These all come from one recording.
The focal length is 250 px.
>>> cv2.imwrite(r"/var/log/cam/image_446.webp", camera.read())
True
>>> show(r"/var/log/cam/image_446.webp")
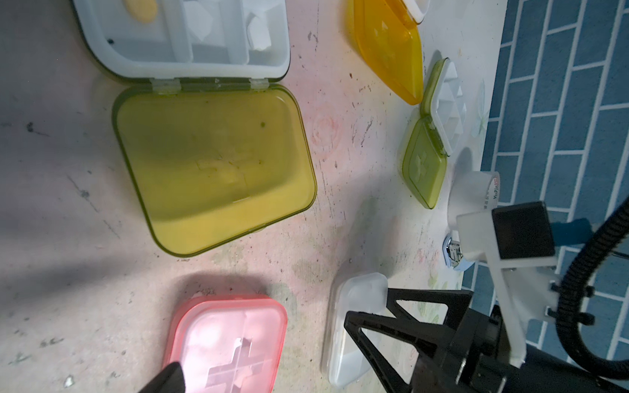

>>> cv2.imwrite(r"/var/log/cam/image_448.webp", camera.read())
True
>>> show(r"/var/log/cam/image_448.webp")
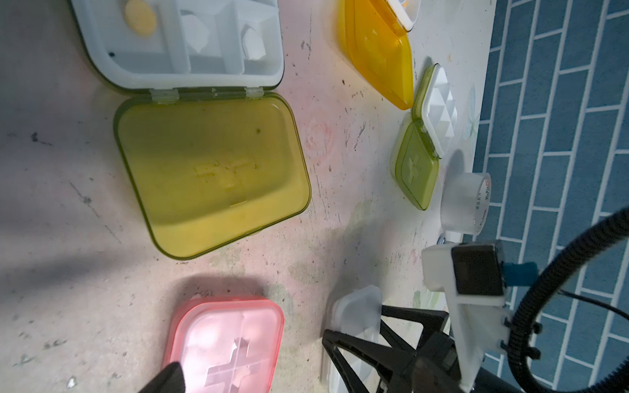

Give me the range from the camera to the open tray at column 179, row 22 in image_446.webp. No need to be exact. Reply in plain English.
Around 106 millimeters.
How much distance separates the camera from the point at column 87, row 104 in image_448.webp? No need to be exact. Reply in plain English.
Looks like 103 millimeters.
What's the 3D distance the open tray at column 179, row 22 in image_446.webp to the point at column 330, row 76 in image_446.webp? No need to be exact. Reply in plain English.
Roughly 112 millimeters in a straight line.
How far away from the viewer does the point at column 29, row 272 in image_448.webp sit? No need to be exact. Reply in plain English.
91 millimeters from the camera.
